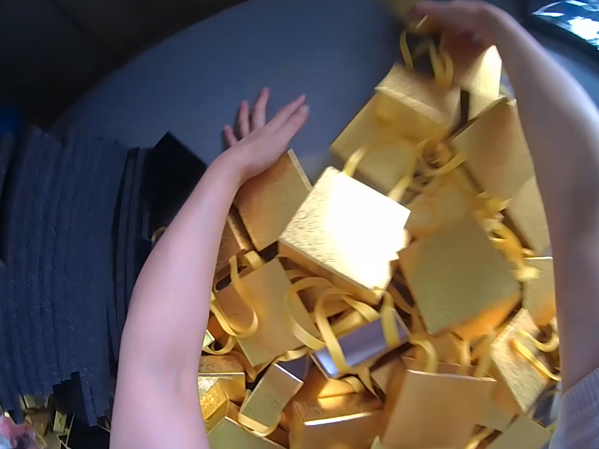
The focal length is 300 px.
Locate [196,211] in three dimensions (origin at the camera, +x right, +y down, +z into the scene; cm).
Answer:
(-9.6, -1.1, 26.6)

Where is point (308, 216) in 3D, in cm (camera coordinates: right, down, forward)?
(0.8, -0.7, 26.3)

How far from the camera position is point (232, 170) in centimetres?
30.4

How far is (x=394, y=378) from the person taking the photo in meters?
0.262

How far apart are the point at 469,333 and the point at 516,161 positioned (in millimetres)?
202

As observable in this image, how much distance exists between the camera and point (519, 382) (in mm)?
213

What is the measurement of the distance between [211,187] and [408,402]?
304 millimetres

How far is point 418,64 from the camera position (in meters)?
0.338

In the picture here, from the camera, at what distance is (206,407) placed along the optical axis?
300mm

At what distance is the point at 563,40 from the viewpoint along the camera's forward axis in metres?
0.274

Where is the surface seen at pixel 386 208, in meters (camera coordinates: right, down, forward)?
(0.081, -0.015, 0.274)

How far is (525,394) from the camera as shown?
20.6 cm

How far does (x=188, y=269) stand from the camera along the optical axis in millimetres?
237

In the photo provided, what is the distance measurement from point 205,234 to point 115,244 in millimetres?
170

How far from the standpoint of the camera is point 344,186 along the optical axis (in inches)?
10.89
